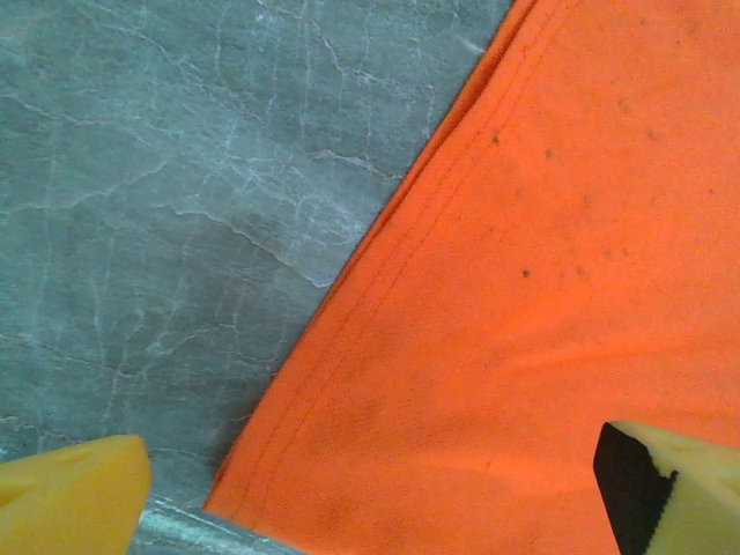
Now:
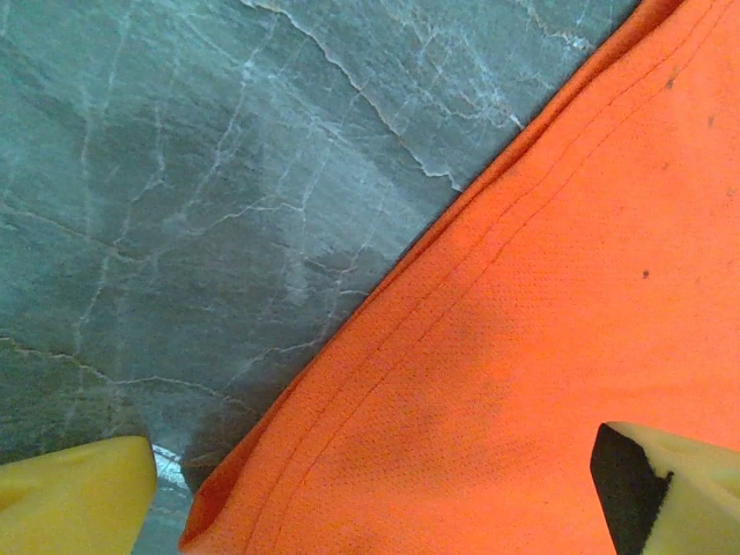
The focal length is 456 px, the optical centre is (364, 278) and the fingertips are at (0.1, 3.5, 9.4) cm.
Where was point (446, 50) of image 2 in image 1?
[314, 206]
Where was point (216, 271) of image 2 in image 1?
[184, 374]
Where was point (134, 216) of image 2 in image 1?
[129, 349]
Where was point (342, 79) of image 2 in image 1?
[246, 241]
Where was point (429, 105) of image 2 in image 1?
[309, 243]
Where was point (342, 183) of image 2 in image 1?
[258, 304]
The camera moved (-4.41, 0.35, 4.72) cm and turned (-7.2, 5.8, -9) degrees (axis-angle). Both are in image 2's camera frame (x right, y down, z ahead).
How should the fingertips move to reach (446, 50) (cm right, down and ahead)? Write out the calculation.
Same point in image 1: (314, 206)
Lens distortion: small
Corrected for the turn = (314, 206) rotated by (7.2, -5.8, 9) degrees = (282, 133)
Shift in x = 282 - 446 = -164 px
Pixels from centre = 282 - 364 = -82 px
Depth = (focal length · move right - pixels from centre · move ahead) / shift = (456 · (-4.41) - (-82) · 4.72) / (-164) = (-2010.96 - (-387.04)) / (-164) = -1623.92 / (-164) = 9.9 cm
Right of the camera = (x - centre x) · depth / focal length = (446 - 364) · 9.9 / 456 = 1.8 cm
Down from the camera = (y - centre y) · depth / focal length = (50 - 278) · 9.9 / 456 = -5.0 cm
From the fingertips = (right, down, depth) - fingertips = (1.8, -5.0, 9.9) - (0.1, 3.5, 9.4) = (1.7, -8.5, 0.5) cm
Between the fingers? no
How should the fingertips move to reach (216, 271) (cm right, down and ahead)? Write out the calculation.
Same point in image 1: (184, 374)
Lens distortion: small
Corrected for the turn = (184, 374) rotated by (7.2, -5.8, 9) degrees = (123, 285)
Shift in x = 123 - 216 = -93 px
Pixels from centre = 123 - 364 = -241 px
Depth = (focal length · move right - pixels from centre · move ahead) / shift = (456 · (-4.41) - (-241) · 4.72) / (-93) = (-2010.96 - (-1137.52)) / (-93) = -873.44 / (-93) = 9.4 cm
Right of the camera = (x - centre x) · depth / focal length = (216 - 364) · 9.4 / 456 = -3.1 cm
Down from the camera = (y - centre y) · depth / focal length = (271 - 278) · 9.4 / 456 = -0.1 cm
From the fingertips = (right, down, depth) - fingertips = (-3.1, -0.1, 9.4) - (0.1, 3.5, 9.4) = (-3.2, -3.6, 0.0) cm
Between the fingers? no
